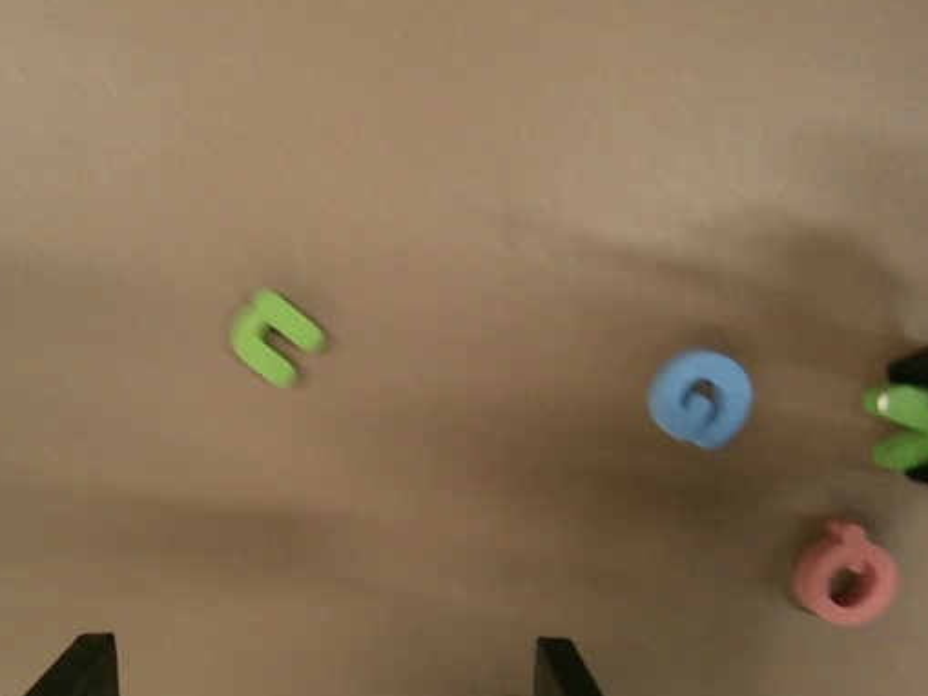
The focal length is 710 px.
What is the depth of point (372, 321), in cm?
22.8
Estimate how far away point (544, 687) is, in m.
0.141
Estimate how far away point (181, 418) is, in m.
0.231
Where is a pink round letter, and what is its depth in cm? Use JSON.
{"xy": [843, 573], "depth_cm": 25.5}
